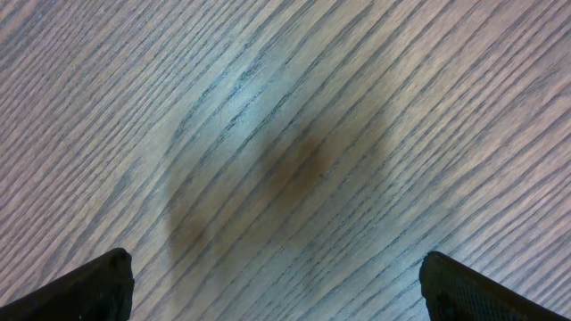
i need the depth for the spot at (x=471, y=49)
14 cm
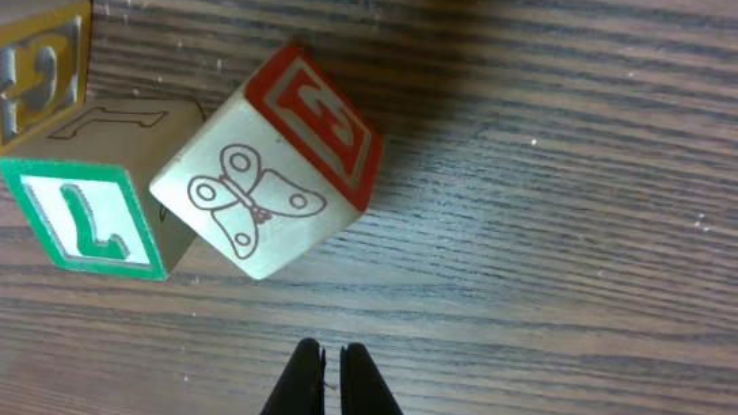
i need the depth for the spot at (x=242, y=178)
7 cm
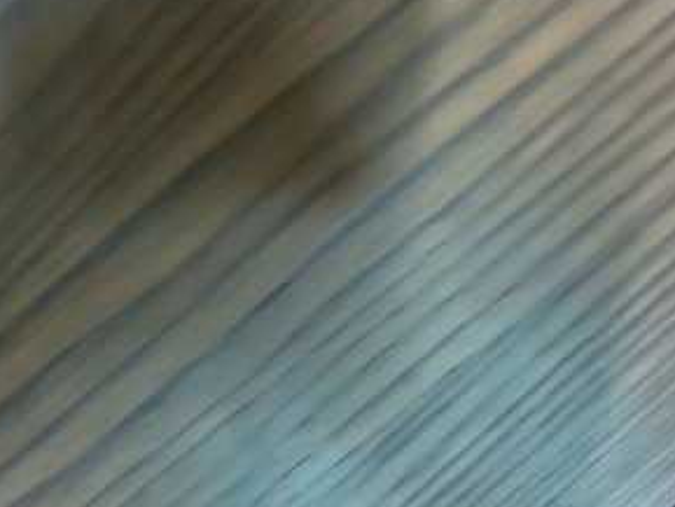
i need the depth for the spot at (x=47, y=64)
11 cm
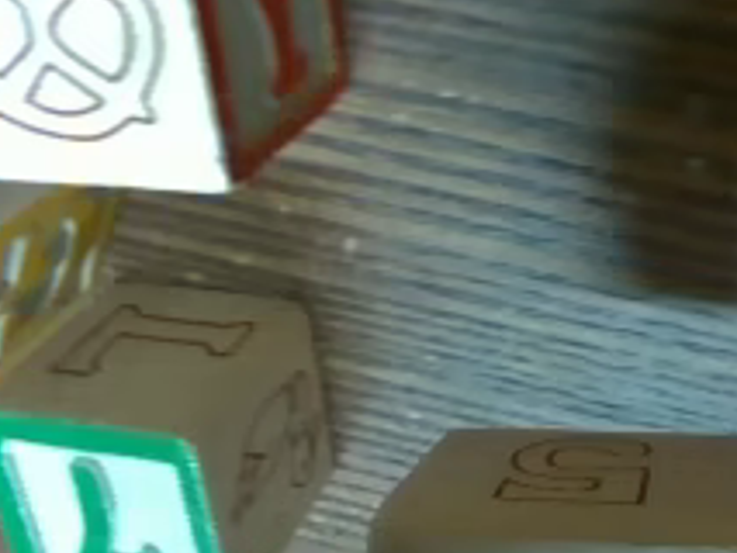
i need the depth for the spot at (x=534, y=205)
13 cm
